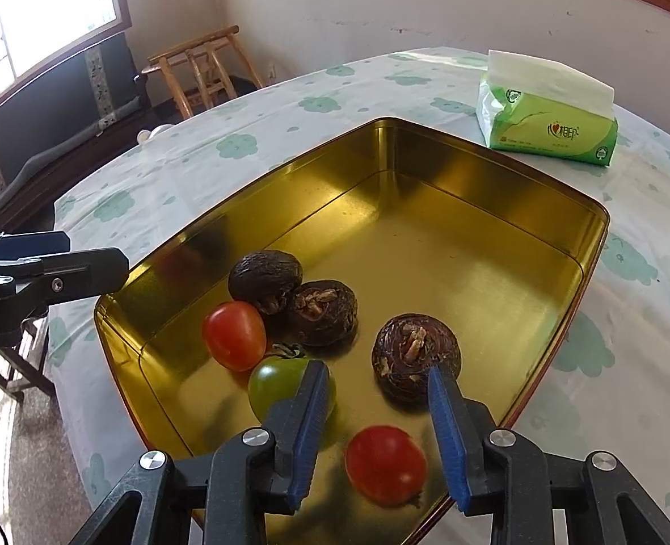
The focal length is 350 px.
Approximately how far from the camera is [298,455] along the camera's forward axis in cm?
7.2

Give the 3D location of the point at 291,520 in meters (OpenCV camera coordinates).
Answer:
(-0.022, 0.105, 0.121)

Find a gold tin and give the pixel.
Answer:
[489, 248]

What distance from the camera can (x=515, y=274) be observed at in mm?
191

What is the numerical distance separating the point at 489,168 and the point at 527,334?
11.0cm

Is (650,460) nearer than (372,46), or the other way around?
(650,460)

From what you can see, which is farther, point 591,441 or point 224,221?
point 224,221

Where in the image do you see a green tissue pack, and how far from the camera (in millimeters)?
(551,129), 251 millimeters

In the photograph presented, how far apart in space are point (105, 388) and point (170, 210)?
168 millimetres

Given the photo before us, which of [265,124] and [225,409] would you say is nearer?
[225,409]

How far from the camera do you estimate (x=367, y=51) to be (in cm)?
111.6

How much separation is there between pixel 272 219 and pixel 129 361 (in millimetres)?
125

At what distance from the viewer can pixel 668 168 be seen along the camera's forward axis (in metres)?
0.258

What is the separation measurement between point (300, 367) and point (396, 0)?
1189 mm

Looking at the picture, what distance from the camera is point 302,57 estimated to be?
4.939ft

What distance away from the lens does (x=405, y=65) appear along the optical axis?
0.502 metres

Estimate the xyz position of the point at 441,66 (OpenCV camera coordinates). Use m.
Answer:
(0.167, -0.347, 0.490)

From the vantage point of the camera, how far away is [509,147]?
28.1cm

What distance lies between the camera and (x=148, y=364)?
182mm
